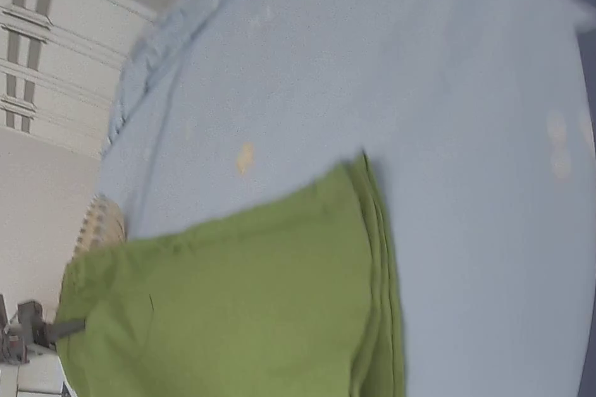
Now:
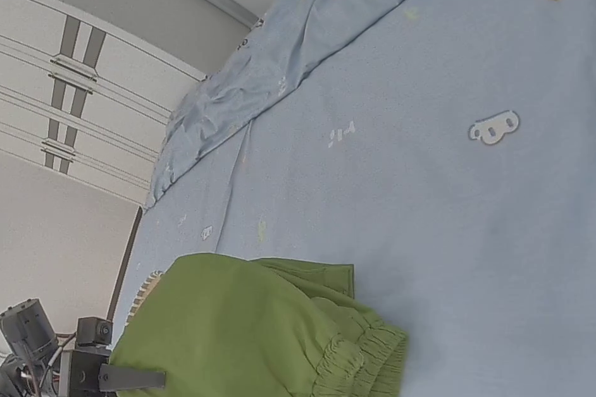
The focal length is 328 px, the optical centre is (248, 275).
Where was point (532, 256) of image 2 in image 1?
[426, 56]
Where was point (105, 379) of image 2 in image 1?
moved
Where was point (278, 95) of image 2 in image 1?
[213, 8]
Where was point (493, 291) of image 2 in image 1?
[387, 100]
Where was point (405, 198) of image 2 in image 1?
[307, 51]
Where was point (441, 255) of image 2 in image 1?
[336, 85]
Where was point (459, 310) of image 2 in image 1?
[353, 128]
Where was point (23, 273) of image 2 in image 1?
out of view
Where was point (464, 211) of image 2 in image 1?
[359, 41]
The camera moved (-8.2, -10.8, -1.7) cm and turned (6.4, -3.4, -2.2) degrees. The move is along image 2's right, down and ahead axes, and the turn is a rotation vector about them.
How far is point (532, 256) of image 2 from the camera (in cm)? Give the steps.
In image 1: (426, 56)
Lens distortion: too large to triangulate
Estimated depth ≈ 20.5 cm
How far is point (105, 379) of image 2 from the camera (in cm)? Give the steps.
In image 1: it moved, so can't triangulate
Estimated depth ≈ 30.0 cm
